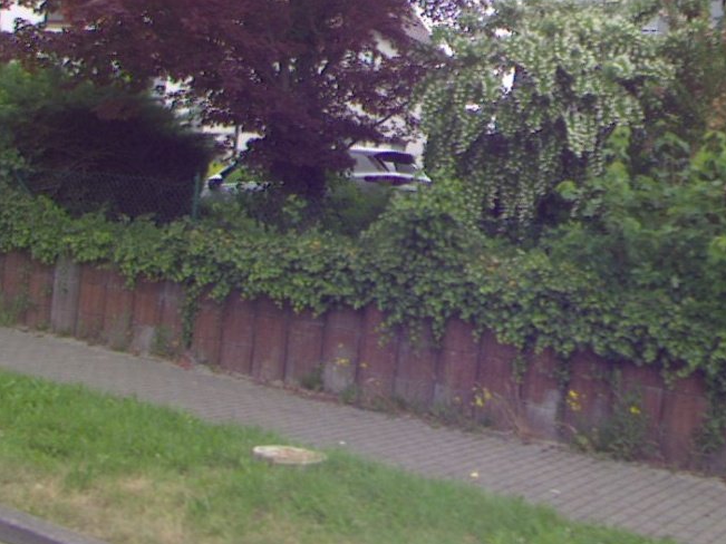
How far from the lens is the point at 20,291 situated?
40.2ft

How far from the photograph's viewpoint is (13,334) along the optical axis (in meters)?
11.4

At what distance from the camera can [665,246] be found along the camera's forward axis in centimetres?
830

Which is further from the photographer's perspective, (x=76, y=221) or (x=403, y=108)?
(x=76, y=221)

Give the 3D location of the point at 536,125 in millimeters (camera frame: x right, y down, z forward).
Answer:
(1677, -1353, 10434)

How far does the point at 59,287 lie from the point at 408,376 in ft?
14.2

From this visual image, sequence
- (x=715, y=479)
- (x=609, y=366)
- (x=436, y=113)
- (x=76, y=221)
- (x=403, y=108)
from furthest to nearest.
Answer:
1. (x=76, y=221)
2. (x=403, y=108)
3. (x=436, y=113)
4. (x=609, y=366)
5. (x=715, y=479)

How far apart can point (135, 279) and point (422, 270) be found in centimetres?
324

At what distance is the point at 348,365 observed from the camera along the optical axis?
9650 millimetres

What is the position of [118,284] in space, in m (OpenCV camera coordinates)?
(-2.44, 0.12, 11.34)

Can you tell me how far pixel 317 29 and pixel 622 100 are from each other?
4712 millimetres

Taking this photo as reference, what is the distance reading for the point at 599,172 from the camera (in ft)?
33.9

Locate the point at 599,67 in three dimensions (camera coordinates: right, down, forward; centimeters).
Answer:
(244, -203, 1111)

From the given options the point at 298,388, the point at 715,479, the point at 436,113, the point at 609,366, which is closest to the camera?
the point at 715,479

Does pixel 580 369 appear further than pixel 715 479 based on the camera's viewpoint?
Yes

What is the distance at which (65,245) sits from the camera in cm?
1168

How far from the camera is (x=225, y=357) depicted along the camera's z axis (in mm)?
10573

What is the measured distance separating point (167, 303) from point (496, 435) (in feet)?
12.8

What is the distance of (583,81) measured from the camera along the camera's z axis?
406 inches

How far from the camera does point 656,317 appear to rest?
8036 millimetres

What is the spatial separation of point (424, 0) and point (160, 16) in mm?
4121

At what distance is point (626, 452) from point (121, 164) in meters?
8.54

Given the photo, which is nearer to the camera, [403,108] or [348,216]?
[403,108]
